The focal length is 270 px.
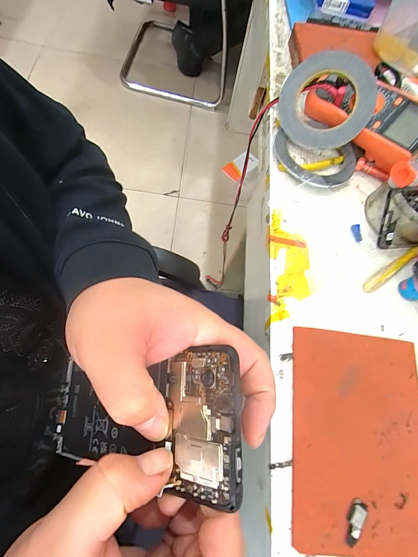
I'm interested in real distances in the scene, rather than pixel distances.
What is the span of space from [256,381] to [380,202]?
0.33 meters

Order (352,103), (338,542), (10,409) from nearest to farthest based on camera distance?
(10,409) → (338,542) → (352,103)

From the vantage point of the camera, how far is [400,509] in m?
0.27

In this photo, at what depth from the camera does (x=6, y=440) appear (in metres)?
0.21

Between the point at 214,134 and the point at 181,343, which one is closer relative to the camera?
the point at 181,343

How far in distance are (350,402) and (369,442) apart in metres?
0.04

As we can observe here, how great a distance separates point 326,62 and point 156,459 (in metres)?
0.49

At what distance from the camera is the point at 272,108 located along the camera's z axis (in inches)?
17.26

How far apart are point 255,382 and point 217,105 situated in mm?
1674

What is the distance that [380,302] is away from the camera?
0.34m

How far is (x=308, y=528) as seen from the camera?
25.1 cm

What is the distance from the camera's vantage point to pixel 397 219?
1.134ft

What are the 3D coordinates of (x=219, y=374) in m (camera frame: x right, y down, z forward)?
(0.006, 0.049, 0.140)

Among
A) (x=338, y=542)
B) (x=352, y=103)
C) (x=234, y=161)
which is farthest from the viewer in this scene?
(x=234, y=161)

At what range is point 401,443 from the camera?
0.938ft

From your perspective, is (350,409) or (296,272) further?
(296,272)

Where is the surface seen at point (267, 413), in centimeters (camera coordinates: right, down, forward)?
(3.2, 7.3, 14.8)

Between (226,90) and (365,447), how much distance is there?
5.493 ft

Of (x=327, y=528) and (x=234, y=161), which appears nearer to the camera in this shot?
(x=327, y=528)

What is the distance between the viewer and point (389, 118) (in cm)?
38.2

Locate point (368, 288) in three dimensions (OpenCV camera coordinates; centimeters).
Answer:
(19.9, 1.3, 34.1)

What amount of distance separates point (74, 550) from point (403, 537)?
0.31 metres

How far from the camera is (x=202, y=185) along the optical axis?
133.1 centimetres
